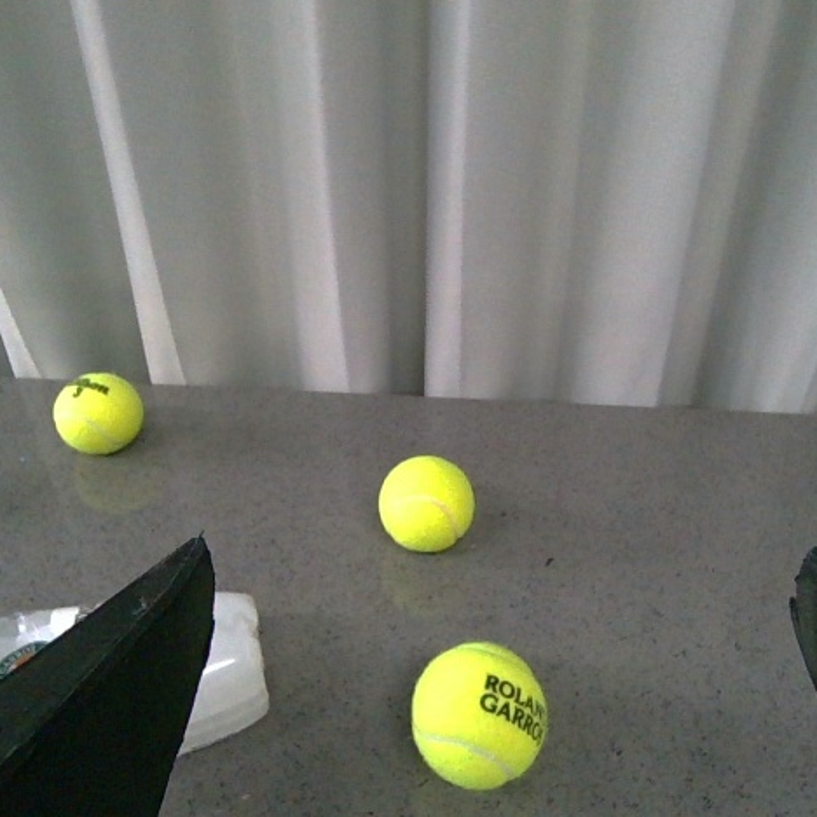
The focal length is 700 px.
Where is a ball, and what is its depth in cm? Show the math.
Position in the image: (479, 707)
Edge pixels: (417, 746), (539, 685)
Size in pixels = √((539 − 417)² + (746 − 685)²) = 136 px
Actual size ≈ 6.6 cm
Depth = focal length × actual size / size in pixels = 700 × 6.6 / 136 = 34.0 cm
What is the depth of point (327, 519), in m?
0.530
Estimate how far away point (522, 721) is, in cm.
32.7
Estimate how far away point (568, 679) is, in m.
0.409
